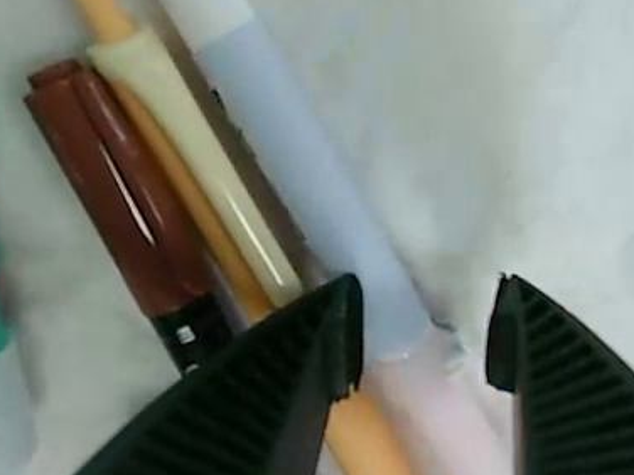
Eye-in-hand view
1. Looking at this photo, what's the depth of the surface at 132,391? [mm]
143 mm
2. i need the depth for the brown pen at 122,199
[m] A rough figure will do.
0.12 m
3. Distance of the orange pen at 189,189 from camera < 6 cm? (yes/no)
no
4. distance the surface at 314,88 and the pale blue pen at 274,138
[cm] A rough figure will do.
1 cm
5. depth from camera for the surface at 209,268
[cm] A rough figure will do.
13 cm
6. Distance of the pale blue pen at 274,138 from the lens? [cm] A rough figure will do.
12 cm
